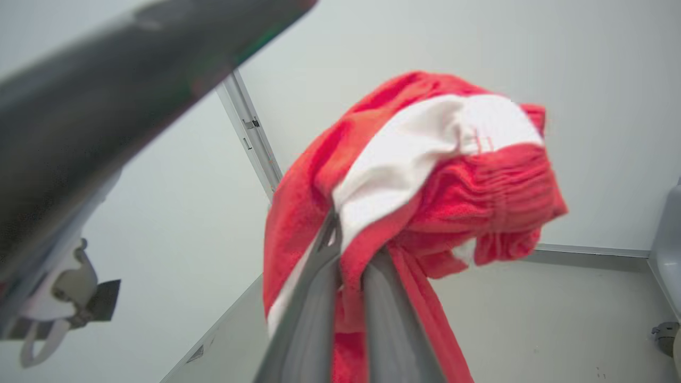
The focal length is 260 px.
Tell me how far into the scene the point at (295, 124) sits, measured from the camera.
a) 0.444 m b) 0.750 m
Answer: b
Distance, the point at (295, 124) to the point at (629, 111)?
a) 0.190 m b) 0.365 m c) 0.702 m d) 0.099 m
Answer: c
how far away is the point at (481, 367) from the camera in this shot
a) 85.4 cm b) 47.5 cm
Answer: b
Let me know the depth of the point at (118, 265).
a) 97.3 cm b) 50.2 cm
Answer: b
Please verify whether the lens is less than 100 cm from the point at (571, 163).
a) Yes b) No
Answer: a
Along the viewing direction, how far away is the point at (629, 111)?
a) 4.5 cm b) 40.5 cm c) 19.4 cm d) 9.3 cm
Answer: b
